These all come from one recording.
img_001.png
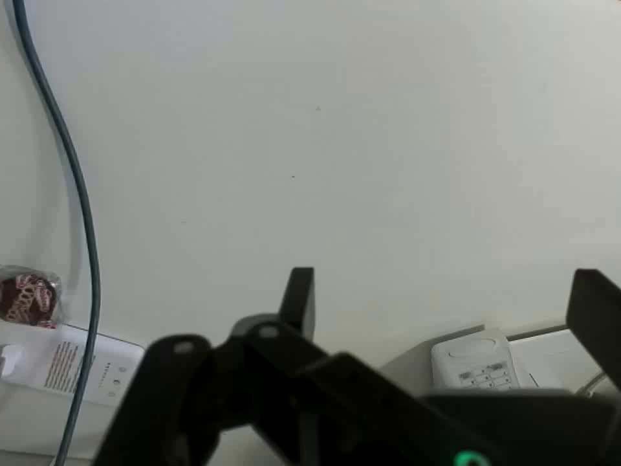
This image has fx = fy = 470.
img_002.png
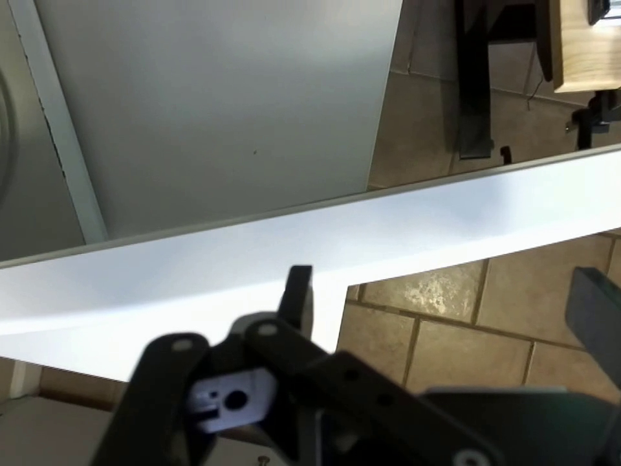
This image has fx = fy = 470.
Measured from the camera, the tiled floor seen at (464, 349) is 1214 mm away.
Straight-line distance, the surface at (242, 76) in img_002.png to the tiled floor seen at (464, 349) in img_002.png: 958 mm.
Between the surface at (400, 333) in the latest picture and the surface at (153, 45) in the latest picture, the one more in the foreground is the surface at (153, 45) in the latest picture.
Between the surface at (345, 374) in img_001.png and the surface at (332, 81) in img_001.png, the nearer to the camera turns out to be the surface at (345, 374) in img_001.png.
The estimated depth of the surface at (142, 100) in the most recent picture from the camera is 555 mm.
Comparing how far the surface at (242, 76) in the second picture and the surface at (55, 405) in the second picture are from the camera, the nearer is the surface at (242, 76) in the second picture.
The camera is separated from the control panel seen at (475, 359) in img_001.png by 606 mm.
